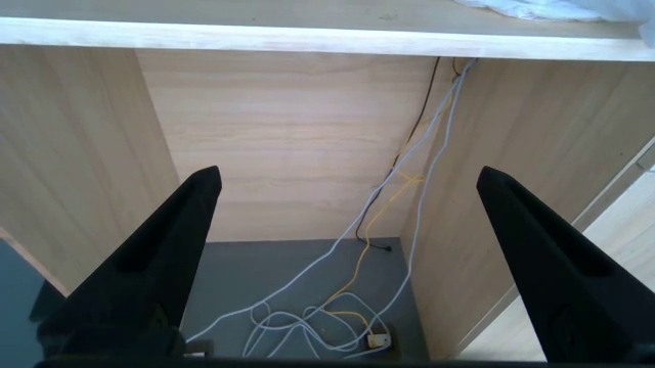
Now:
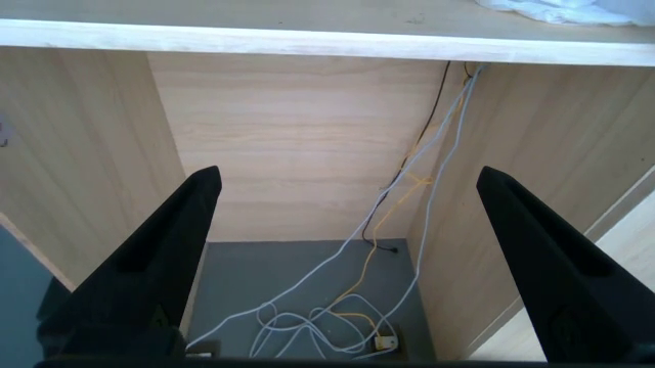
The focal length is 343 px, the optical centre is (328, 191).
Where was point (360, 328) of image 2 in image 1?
[353, 326]
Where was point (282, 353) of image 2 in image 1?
[275, 352]
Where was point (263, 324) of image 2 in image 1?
[256, 323]
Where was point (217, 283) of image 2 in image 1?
[210, 283]
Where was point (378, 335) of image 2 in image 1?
[371, 333]
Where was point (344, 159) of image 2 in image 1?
[335, 158]
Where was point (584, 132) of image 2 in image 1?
[568, 128]
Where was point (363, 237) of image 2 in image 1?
[357, 236]
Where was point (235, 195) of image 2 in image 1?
[228, 195]
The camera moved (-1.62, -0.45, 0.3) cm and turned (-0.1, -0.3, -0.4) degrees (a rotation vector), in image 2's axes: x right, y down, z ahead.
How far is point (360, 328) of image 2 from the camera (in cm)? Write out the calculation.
Match in image 1: (353, 326)
Lens distortion: small
Without the rotation = (353, 326) rotated by (0.1, 0.3, 0.4) degrees = (354, 326)
Parallax in x = 354 - 360 = -6 px, too small to triangulate
Estimated depth ≈ 96.4 cm
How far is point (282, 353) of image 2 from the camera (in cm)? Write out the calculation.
Match in image 1: (275, 352)
Lens distortion: small
Without the rotation = (275, 352) rotated by (0.1, 0.3, 0.4) degrees = (276, 351)
Parallax in x = 276 - 282 = -6 px, too small to triangulate
Estimated depth ≈ 92.9 cm
